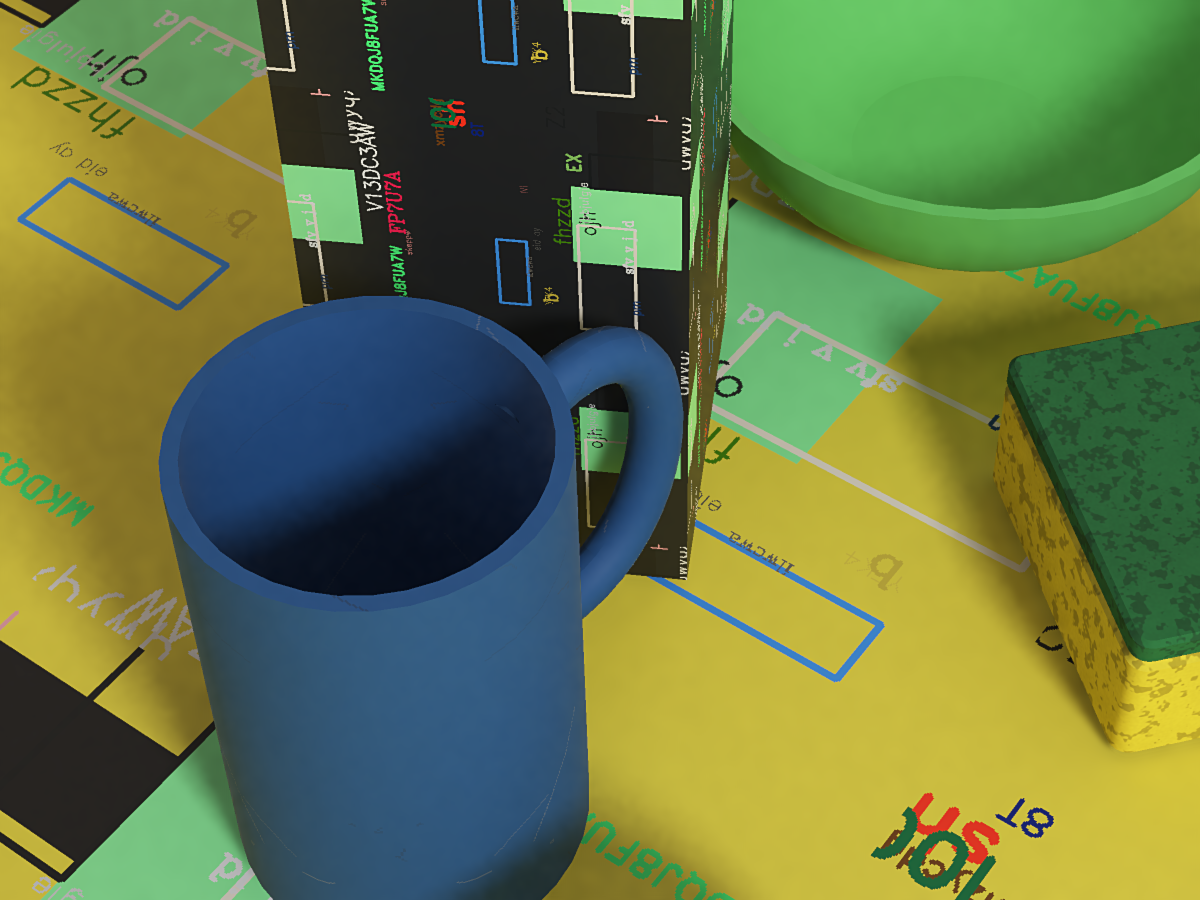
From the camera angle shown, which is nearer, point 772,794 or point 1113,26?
point 772,794

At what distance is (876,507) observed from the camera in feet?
1.75

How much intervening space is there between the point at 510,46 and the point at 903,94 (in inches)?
8.07

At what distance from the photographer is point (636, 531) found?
488 mm

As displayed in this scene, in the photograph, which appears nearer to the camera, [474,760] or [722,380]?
[474,760]

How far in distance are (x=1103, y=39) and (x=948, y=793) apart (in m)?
0.20

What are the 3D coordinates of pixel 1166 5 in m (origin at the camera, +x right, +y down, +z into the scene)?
(0.128, -0.101, 0.596)

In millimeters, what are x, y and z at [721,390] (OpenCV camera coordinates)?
(26, -13, 555)

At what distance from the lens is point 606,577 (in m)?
0.49

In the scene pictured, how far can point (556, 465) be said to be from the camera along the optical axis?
1.347 ft

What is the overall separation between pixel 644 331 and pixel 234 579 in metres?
0.10

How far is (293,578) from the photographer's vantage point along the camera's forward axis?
475 millimetres

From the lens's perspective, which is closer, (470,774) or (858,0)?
(470,774)

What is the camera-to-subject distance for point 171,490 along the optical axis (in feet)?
1.34

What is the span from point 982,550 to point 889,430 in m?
0.04

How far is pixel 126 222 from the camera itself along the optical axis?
1.941 ft

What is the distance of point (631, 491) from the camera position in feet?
1.59

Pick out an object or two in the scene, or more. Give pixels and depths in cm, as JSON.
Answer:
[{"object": "mug", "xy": [390, 497], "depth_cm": 47.0}]
